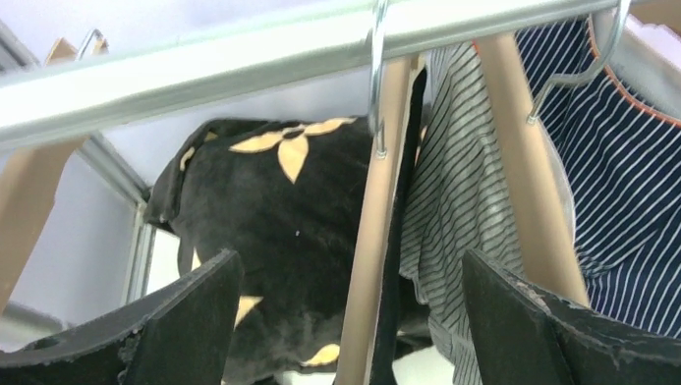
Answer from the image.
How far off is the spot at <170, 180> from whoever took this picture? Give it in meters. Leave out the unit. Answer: 0.588
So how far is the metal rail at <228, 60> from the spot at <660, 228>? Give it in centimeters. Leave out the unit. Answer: 29.0
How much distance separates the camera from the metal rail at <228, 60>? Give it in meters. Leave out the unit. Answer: 0.117
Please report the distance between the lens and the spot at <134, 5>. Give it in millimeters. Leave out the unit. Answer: 479
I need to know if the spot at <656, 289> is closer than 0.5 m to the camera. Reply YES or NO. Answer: YES
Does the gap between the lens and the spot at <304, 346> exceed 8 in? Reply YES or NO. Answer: YES
